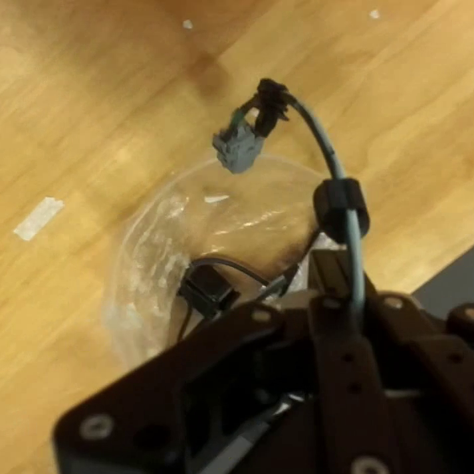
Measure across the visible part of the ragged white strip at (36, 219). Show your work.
Physical size: about 4.1 cm
Opposite edges: (19, 237), (57, 199)
Size in the image = sqrt((57 - 19)^2 + (237 - 199)^2) = 54 px
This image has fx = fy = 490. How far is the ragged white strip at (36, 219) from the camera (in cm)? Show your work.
Depth = focal length * physical size / size in the image = 490 * 4.1 / 54 = 37.2 cm
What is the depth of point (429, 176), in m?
0.42
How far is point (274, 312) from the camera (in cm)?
12.1
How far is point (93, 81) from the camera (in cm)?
31.9
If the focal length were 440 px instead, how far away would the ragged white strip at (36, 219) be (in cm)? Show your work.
Depth = focal length * physical size / size in the image = 440 * 4.1 / 54 = 33.4 cm
